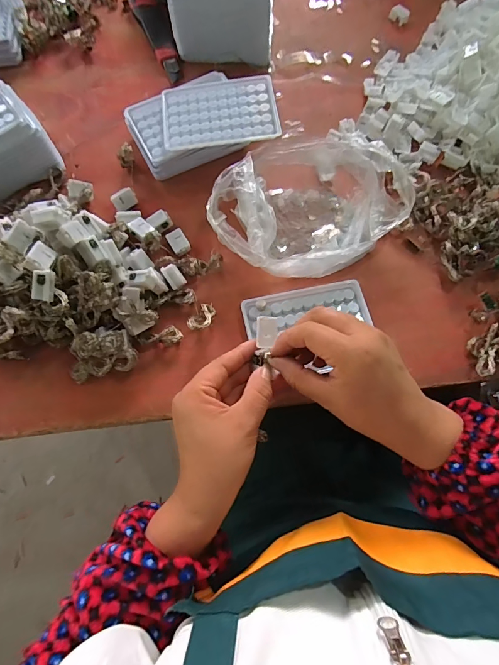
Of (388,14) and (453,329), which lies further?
(388,14)

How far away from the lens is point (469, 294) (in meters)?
0.410

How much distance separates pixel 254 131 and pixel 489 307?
32.0cm

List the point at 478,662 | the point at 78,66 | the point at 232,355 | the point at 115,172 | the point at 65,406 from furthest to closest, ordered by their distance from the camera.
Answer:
1. the point at 78,66
2. the point at 115,172
3. the point at 65,406
4. the point at 232,355
5. the point at 478,662

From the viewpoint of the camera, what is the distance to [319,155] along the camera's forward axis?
1.475ft

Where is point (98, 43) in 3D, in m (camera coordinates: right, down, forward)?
(-0.216, -0.413, 0.527)

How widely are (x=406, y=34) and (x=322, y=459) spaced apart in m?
0.610

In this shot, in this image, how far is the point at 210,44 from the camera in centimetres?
49.1

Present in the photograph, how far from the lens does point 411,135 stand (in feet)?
1.534

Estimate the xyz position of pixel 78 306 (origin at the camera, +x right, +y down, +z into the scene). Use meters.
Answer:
(-0.161, -0.025, 0.347)

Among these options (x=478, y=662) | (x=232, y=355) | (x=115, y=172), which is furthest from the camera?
(x=115, y=172)

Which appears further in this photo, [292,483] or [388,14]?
[388,14]

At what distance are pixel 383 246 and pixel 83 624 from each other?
44.4 cm

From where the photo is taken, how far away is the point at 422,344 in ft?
1.293

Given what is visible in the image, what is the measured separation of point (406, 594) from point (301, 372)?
0.158 meters

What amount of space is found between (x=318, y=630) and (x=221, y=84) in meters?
0.521

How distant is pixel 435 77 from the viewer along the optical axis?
0.476 metres

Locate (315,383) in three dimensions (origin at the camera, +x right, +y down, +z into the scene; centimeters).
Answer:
(5.1, 4.0, 28.7)

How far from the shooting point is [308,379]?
11.43 inches

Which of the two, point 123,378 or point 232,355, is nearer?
point 232,355

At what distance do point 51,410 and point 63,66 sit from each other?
0.482 metres

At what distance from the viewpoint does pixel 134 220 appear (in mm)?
410

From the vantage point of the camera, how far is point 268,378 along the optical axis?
0.304 meters
